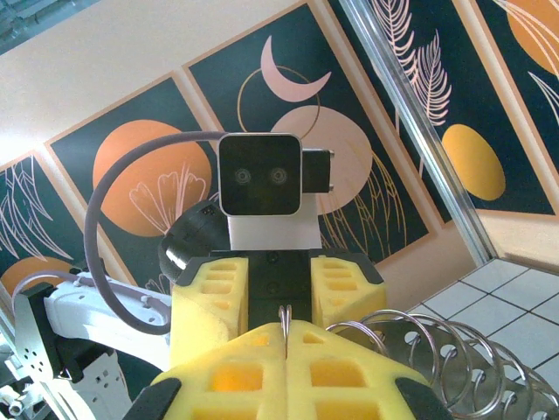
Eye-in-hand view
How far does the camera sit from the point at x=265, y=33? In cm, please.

Approximately 77.5 centimeters

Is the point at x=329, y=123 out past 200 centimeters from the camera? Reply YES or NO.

NO

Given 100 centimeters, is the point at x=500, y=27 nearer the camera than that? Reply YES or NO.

YES

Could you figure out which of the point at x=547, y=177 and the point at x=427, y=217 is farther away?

The point at x=427, y=217

